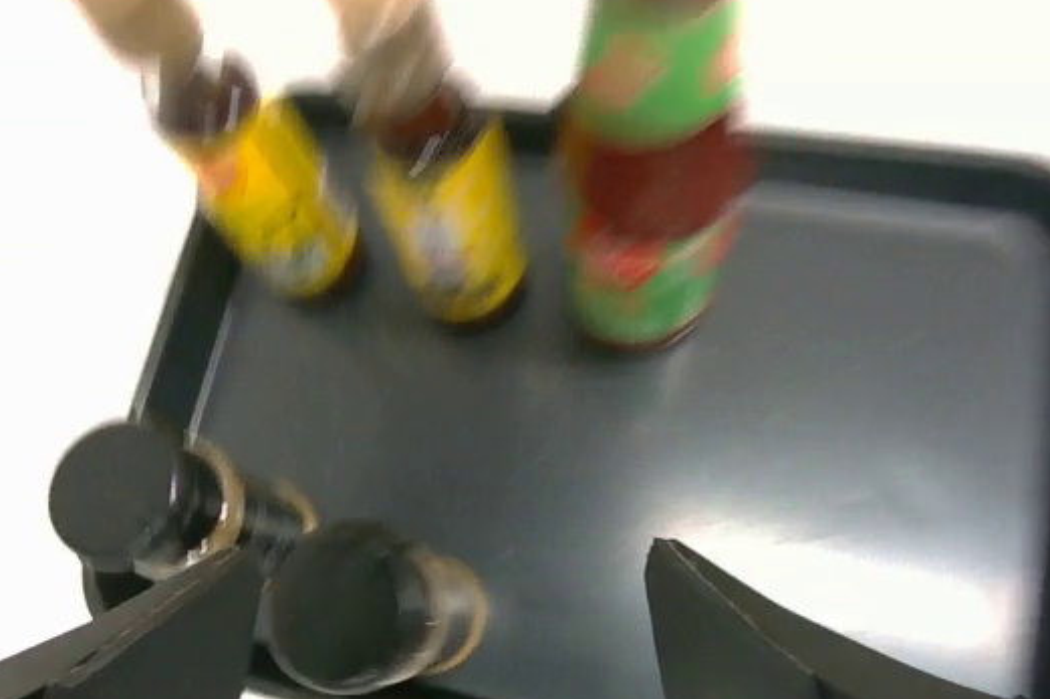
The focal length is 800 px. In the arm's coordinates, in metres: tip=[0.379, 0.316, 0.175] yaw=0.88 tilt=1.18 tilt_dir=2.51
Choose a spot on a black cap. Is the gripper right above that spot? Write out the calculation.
Black cap: at (349, 613)
Spot straight below the gripper: (531, 633)
Error right in the image ≈ -0.034 m
Error up in the image ≈ -0.005 m, after correcting for the viewing angle (in raw pixels, the point is above the landing spot)
Image right, in the arm's axes = (cos(yaw), sin(yaw)) = (cos(0.88), sin(0.88)) = (0.637, 0.771)
Image up, in the arm's axes = (-sin(yaw), cos(yaw)) = (-0.771, 0.637)
Move = error right × image right + error up × image up = -0.034 × (0.637, 0.771) + (-0.005) × (-0.771, 0.637) = (-0.018, -0.029) m
Goal = tip + move = (0.379, 0.316) + (-0.018, -0.029) = (0.361, 0.287) m
Distance to move = √((-0.018)² + (-0.029)²) = 0.034 m
Lined up (within 0.02 m)? 0.034 ≥ 0.02, so no
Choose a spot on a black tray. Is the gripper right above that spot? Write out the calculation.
Black tray: at (873, 434)
Spot straight below the gripper: (531, 633)
Error right in the image ≈ 0.128 m
Error up in the image ≈ 0.067 m
Image right, in the arm's axes = (cos(yaw), sin(yaw)) = (cos(0.88), sin(0.88)) = (0.637, 0.771)
Image up, in the arm's axes = (-sin(yaw), cos(yaw)) = (-0.771, 0.637)
Move = error right × image right + error up × image up = 0.128 × (0.637, 0.771) + 0.067 × (-0.771, 0.637) = (0.030, 0.141) m
Goal = tip + move = (0.379, 0.316) + (0.030, 0.141) = (0.409, 0.457) m
Distance to move = √(0.030² + 0.141²) = 0.144 m
Lined up (within 0.02 m)? 0.144 ≥ 0.02, so no
